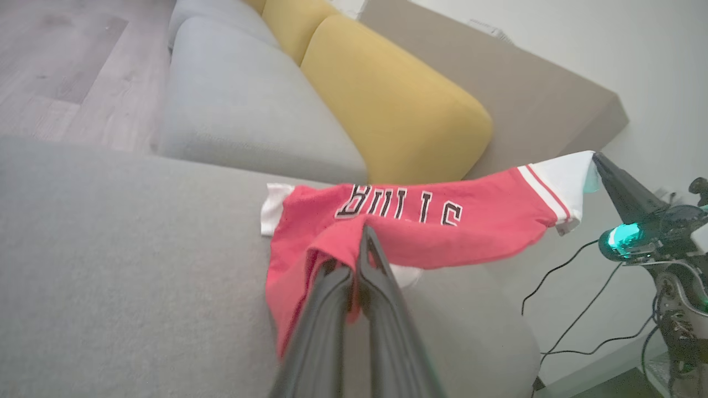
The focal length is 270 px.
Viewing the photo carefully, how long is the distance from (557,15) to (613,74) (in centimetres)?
39.0

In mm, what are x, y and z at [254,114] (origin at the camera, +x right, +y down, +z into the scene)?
(-272, -262, 733)

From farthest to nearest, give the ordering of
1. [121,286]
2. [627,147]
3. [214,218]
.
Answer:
[627,147], [214,218], [121,286]

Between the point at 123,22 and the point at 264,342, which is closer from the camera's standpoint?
the point at 264,342

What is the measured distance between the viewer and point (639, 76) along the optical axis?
0.90 metres

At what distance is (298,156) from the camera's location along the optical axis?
0.74 m

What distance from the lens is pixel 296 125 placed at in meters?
0.83

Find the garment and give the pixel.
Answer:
(420, 221)

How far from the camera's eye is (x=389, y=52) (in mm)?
1078

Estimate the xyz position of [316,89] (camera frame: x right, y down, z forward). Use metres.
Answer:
(-0.196, -0.640, 1.418)

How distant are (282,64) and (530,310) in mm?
1543

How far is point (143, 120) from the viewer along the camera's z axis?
105.4 cm

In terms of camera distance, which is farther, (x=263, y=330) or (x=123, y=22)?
(x=123, y=22)

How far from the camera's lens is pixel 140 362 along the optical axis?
0.22 m

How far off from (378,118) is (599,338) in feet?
3.66

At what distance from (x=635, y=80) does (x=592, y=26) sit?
11.76 inches

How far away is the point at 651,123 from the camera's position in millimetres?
867

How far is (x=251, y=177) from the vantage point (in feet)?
1.63
